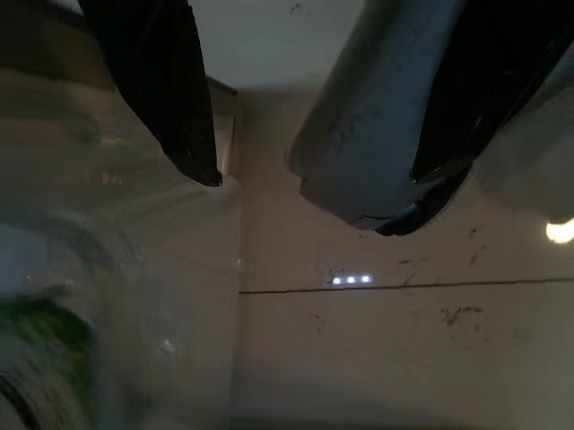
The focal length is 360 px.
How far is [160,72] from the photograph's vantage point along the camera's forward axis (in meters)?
0.072

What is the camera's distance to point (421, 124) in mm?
96

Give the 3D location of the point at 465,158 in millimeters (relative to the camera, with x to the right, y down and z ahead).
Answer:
(43, -15, 85)

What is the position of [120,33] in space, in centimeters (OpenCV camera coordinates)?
(-3.1, -3.5, 6.5)

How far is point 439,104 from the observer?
8.8cm

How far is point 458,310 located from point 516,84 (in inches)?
18.65

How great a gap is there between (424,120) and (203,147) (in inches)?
2.38

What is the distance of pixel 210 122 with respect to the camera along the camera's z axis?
0.316ft

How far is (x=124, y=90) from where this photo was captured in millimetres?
71

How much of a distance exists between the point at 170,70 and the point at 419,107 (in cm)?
6.7

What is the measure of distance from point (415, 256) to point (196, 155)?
429mm

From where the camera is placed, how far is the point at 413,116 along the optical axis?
0.102m

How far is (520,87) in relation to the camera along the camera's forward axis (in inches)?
2.70

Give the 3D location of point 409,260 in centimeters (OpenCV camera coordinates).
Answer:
(16.3, 5.1, 47.4)

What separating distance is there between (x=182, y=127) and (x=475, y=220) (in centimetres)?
45.3

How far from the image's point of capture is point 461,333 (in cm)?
48.2

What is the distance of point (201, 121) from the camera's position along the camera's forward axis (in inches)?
3.51
